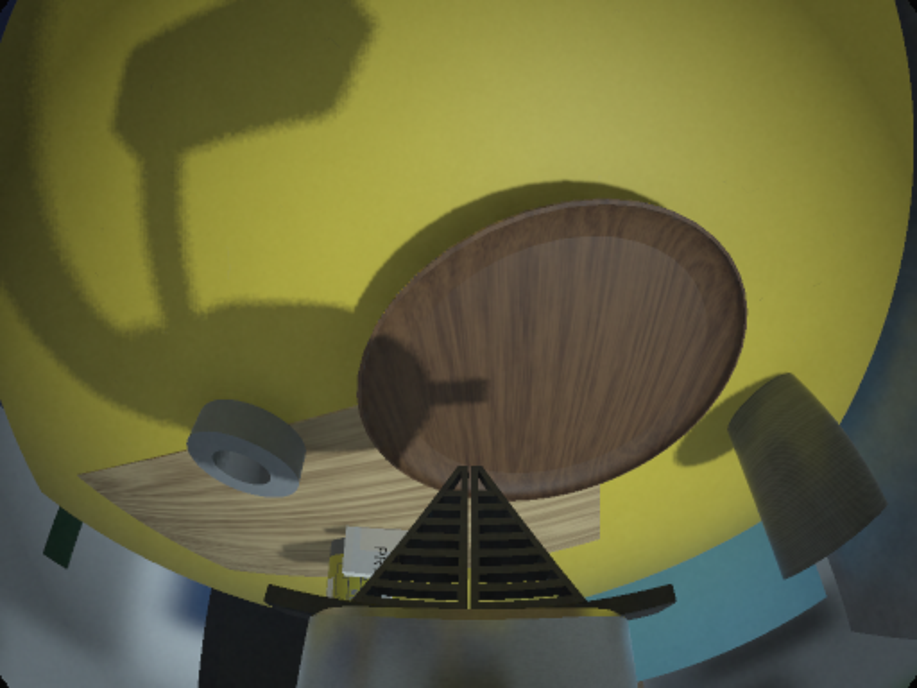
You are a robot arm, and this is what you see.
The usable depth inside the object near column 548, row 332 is 1.0 cm.
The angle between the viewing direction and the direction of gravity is 40°.
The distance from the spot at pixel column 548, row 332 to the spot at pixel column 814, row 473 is 17.5 cm.
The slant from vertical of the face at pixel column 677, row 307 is 90°.
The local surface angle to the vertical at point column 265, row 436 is 1°.
